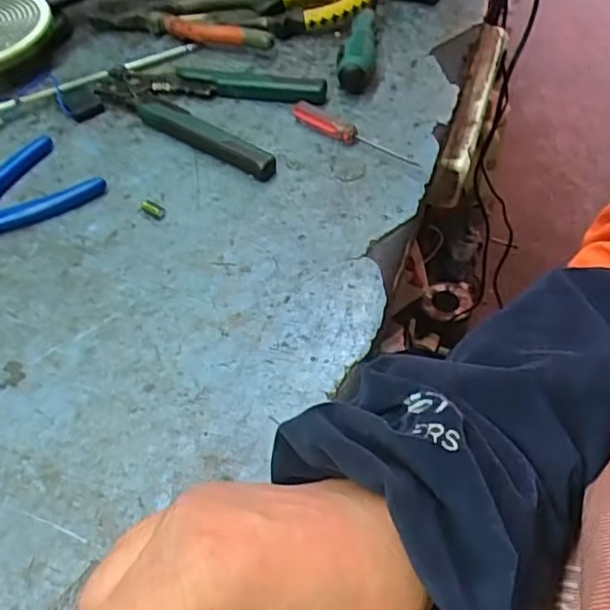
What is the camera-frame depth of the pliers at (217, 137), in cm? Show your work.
Edge pixels: (110, 81), (323, 101)
Real size across the line of sight: about 17.1 cm
Size in pixels = sqrt((323 - 110)^2 + (101 - 81)^2) = 214 px
Focal length: about 610 px
Depth = focal length * real size / size in pixels = 610 * 17.1 / 214 = 48.7 cm
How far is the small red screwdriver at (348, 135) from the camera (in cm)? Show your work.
Edge pixels: (292, 108), (420, 168)
Real size across the line of sight: about 10.4 cm
Size in pixels = sqrt((420 - 292)^2 + (168 - 108)^2) = 141 px
Depth = focal length * real size / size in pixels = 610 * 10.4 / 141 = 45.0 cm
